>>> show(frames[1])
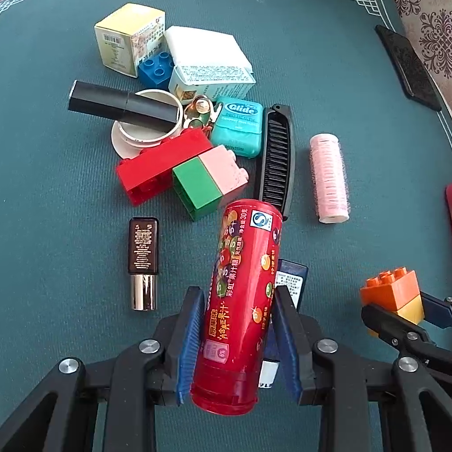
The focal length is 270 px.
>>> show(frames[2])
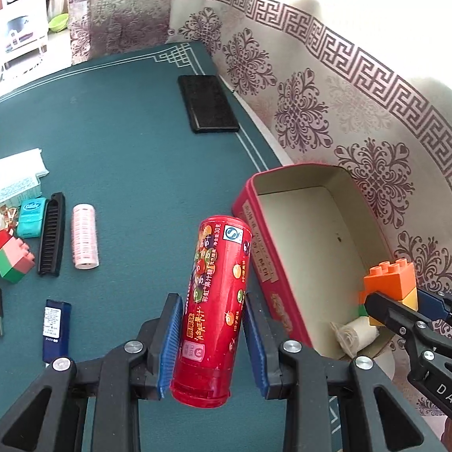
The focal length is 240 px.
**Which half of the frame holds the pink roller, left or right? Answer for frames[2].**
left

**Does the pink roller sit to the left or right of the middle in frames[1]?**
right

